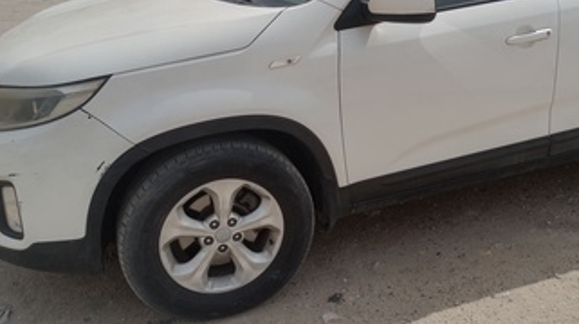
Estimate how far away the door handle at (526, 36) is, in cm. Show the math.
Endpoints: (505, 43), (552, 32)
Actual size: about 20.0 cm
Apparent size = sqrt((552 - 505)^2 + (43 - 32)^2) = 48 px
Focal length: about 620 px
Depth = focal length * actual size / apparent size = 620 * 20.0 / 48 = 258.3 cm
